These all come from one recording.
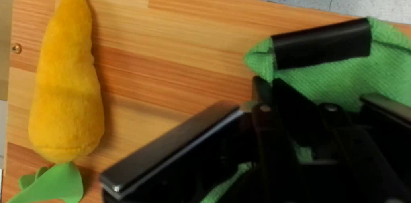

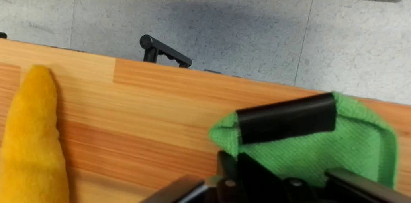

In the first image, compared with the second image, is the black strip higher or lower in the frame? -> Higher.
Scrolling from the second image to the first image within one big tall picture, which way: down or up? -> Down.
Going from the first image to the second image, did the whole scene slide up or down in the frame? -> Down.
